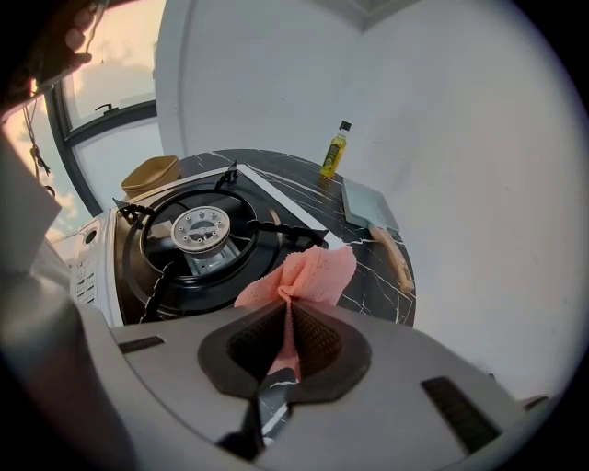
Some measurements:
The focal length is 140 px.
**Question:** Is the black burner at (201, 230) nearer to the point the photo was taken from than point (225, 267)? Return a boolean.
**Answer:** false

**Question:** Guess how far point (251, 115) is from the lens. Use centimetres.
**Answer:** 61.3 cm.

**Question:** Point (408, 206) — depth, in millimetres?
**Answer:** About 558 mm.

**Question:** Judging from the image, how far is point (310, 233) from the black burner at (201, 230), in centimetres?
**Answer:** About 12.7 cm apart.

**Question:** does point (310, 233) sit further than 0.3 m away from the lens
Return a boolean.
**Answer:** false

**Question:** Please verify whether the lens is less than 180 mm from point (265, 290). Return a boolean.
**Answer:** true

